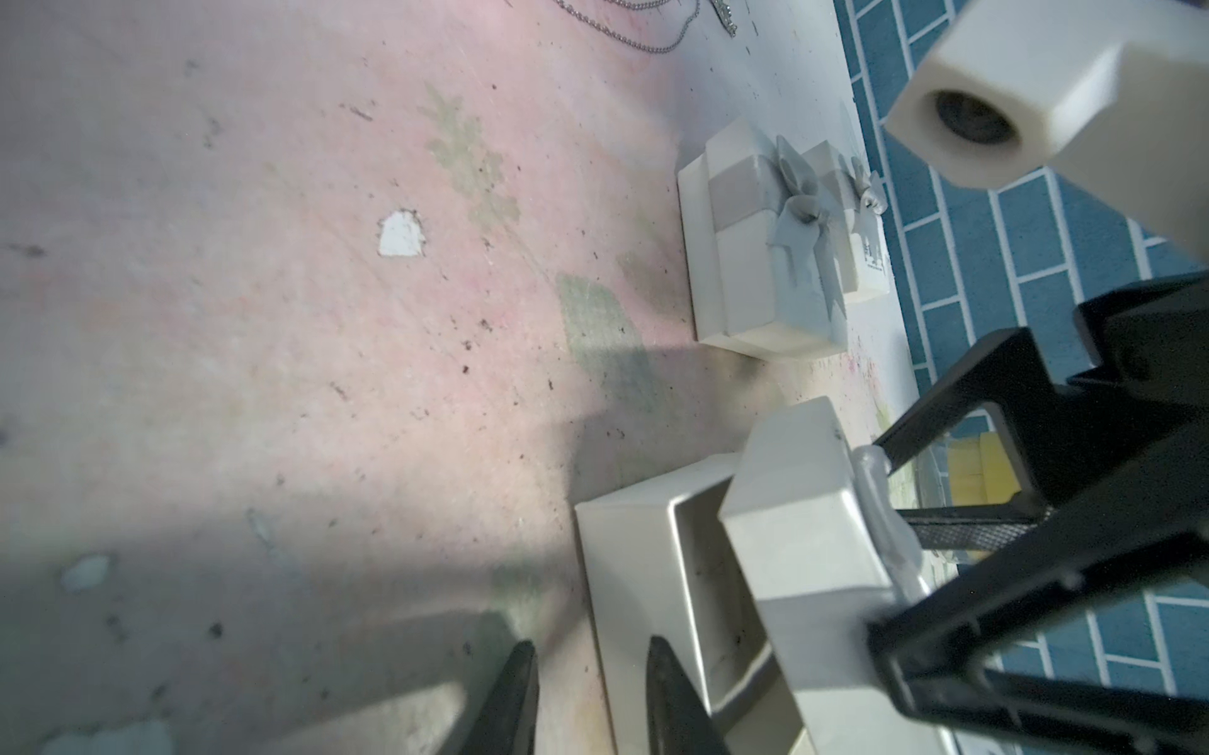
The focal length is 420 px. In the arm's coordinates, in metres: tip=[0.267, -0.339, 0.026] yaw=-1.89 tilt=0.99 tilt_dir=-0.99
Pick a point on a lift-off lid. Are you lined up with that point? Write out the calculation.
Lift-off lid: at (797, 522)
Spot straight below the gripper: (564, 636)
Offset right in the picture ≈ 0.009 m
Offset up in the picture ≈ 0.025 m
Picture right, in the arm's axes = (cos(yaw), sin(yaw)) = (cos(-1.89), sin(-1.89)) = (-0.314, -0.949)
Picture up, in the arm's axes = (-sin(yaw), cos(yaw)) = (0.949, -0.314)
Move = offset right × picture right + offset up × picture up = 0.009 × (-0.314, -0.949) + 0.025 × (0.949, -0.314) = (0.021, -0.016) m
Goal = tip + move = (0.267, -0.339) + (0.021, -0.016) = (0.288, -0.355) m
Length of the move = √(0.021² + (-0.016)²) = 0.026 m
Lined up (within 0.02 m)? 0.026 ≥ 0.02, so no
